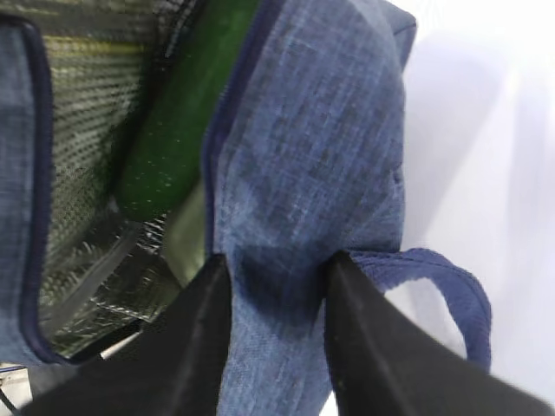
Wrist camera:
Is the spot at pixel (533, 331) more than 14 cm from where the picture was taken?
Yes
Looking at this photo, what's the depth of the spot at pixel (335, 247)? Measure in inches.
Approx. 4.5 in
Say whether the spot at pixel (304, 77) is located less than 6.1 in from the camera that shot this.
Yes
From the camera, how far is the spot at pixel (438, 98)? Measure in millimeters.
Approx. 264 mm
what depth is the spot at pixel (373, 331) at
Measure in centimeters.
Approx. 7.9 cm
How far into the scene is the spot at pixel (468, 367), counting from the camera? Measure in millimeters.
Approx. 68 mm
